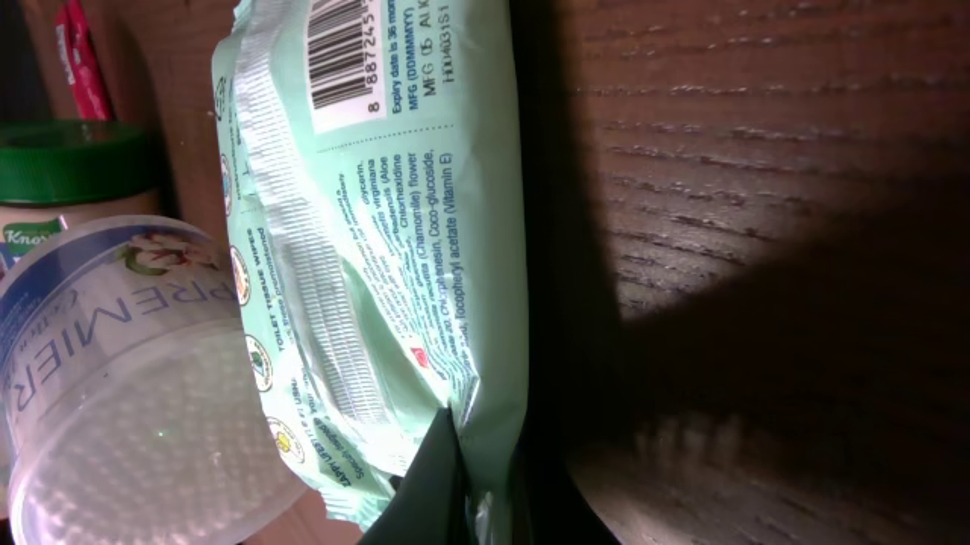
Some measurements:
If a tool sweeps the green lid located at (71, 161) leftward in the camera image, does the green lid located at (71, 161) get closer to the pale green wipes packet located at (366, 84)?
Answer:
no
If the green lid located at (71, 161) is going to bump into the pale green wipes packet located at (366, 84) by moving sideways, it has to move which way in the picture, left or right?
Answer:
right
